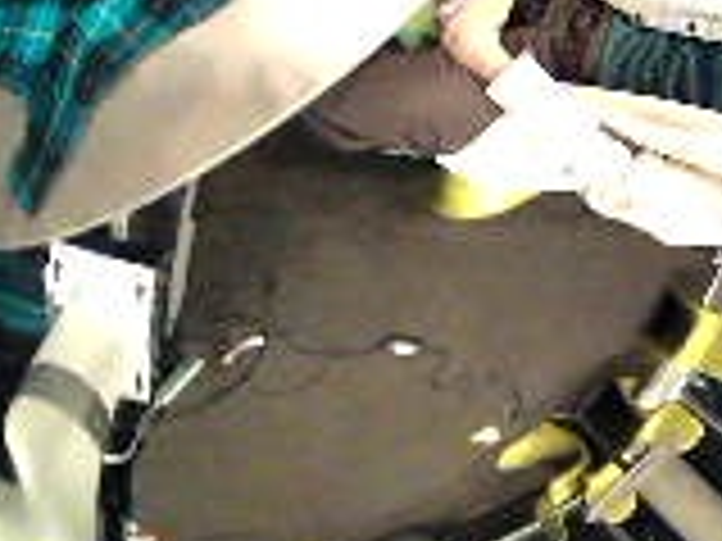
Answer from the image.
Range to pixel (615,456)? 1.75 m from the camera.
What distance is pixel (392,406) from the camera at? Looks like 1.56 m.
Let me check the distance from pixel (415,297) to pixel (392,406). That's roughly 0.60 m.
